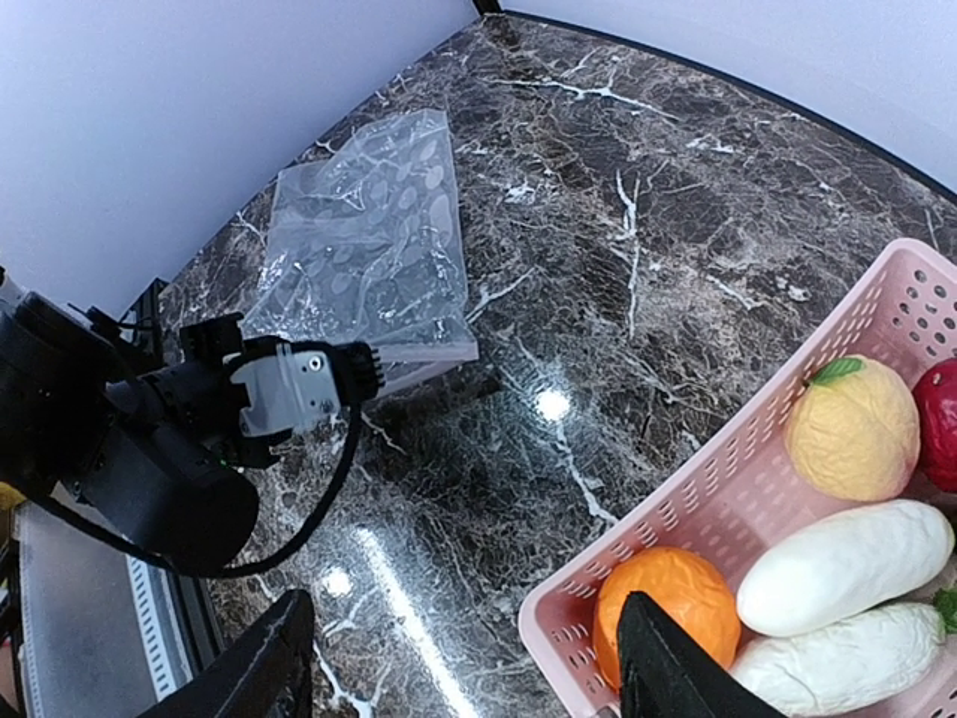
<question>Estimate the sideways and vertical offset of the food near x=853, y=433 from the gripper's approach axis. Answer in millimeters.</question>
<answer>Shift 179mm right and 25mm down.</answer>
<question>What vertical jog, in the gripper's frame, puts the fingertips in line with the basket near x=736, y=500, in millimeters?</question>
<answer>Shift 102mm down.</answer>
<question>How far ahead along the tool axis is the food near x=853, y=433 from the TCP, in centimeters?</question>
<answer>About 9.5cm along the axis.</answer>
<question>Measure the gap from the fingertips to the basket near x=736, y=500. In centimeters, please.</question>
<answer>It measures 23.7cm.</answer>
